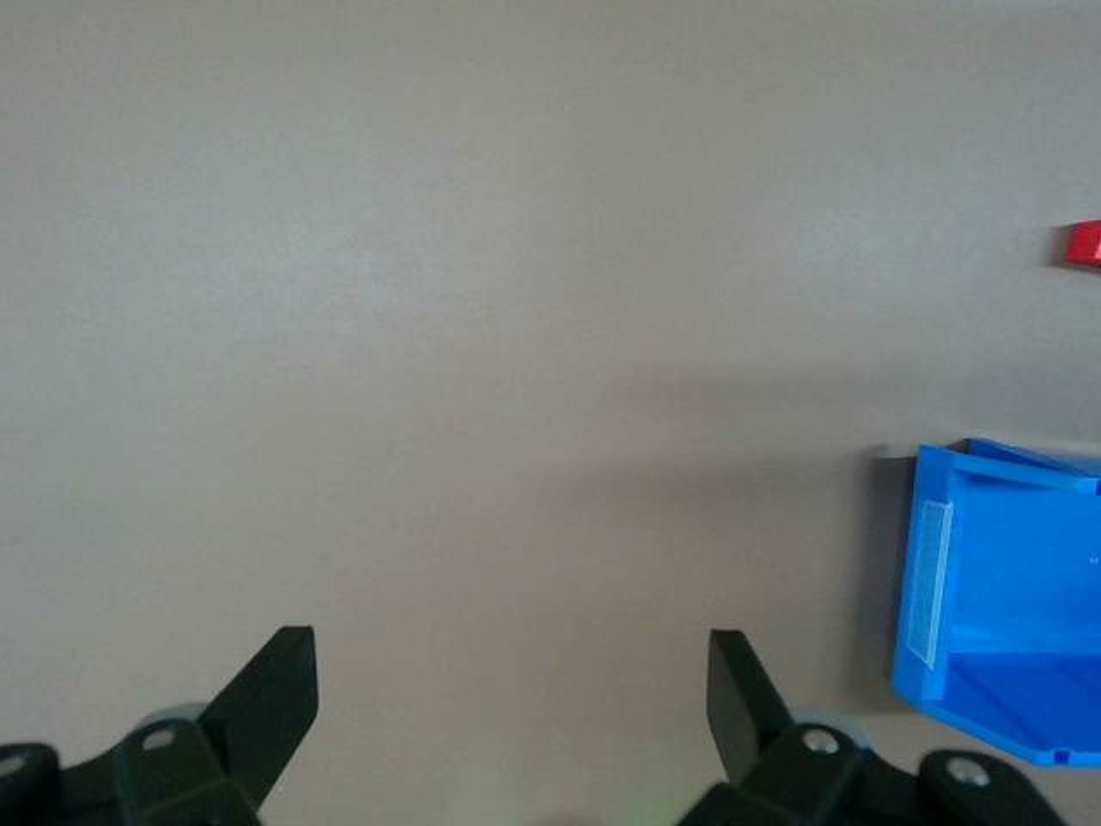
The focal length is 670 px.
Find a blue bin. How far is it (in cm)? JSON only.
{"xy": [1000, 618], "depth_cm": 65.9}
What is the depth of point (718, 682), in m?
0.143
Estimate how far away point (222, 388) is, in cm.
62.5
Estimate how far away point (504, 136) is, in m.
0.594
